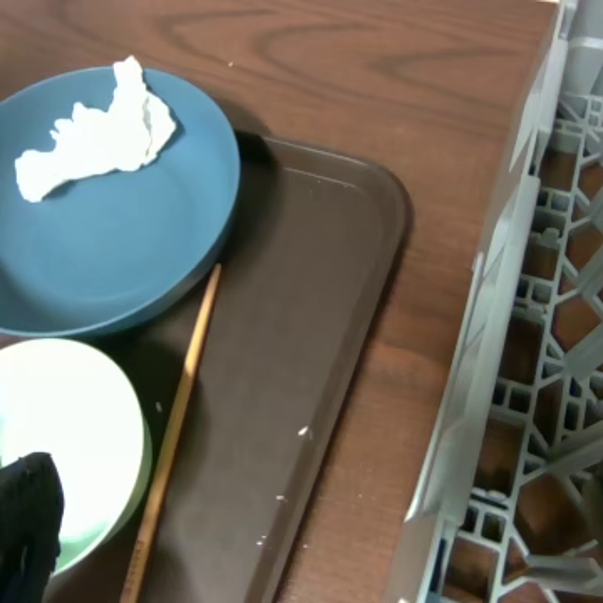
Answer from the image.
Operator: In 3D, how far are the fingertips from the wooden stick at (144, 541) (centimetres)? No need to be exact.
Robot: 23 centimetres from the fingertips.
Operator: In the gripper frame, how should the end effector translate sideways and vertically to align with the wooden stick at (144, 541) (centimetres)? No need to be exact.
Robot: Go 9 centimetres left and 16 centimetres down.
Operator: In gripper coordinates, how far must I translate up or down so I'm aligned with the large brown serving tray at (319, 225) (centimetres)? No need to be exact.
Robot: Move the gripper 4 centimetres down.
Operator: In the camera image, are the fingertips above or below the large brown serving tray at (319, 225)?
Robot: In the camera image, the fingertips are below the large brown serving tray at (319, 225).
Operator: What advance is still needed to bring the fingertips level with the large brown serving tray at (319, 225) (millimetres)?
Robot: 282 millimetres.
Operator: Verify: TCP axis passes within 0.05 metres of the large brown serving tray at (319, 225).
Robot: yes
